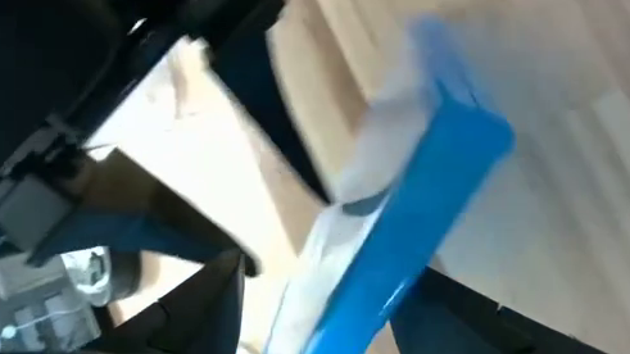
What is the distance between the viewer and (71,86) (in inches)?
2.48

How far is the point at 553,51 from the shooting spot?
0.155 meters

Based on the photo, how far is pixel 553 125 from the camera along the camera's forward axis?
0.522 feet

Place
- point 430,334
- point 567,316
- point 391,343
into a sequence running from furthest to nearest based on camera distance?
point 391,343 → point 567,316 → point 430,334

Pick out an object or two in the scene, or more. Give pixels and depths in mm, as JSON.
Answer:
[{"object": "blue jewel case", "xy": [385, 262], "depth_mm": 86}]

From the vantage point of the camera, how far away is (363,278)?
87mm

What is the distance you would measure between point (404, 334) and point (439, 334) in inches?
0.62

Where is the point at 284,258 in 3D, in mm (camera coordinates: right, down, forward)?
(-20, 52, 259)

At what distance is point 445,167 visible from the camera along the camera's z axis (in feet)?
0.262

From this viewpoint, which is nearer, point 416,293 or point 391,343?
point 416,293

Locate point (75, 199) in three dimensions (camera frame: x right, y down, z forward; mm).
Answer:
(-71, 7, 118)

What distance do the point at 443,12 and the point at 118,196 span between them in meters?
0.144

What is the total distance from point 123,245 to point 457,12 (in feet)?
0.508

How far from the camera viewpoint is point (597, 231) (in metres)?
0.157

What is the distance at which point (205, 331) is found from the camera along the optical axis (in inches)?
2.60

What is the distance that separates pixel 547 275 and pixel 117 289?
0.360 meters

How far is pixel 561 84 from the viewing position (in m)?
0.155

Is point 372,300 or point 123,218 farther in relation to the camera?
point 123,218
